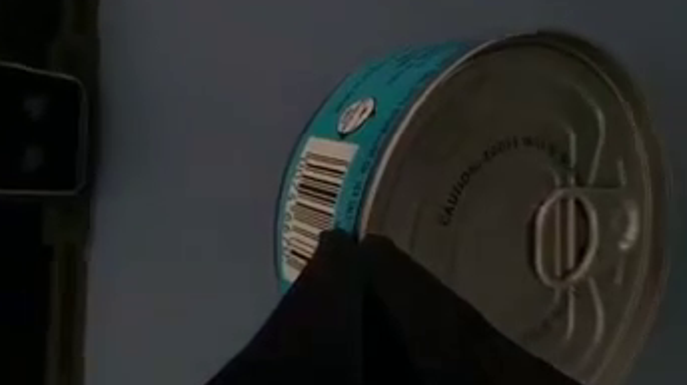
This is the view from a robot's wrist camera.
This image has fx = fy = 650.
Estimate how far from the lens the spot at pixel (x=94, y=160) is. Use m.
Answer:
0.237 meters
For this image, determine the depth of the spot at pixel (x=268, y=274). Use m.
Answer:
0.214 meters
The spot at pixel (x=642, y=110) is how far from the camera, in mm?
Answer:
142 millimeters
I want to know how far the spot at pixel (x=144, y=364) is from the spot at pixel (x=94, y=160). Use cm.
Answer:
7.7 centimeters
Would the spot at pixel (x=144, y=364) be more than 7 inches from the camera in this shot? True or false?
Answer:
True
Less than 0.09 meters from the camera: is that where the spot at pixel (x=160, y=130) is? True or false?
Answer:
False
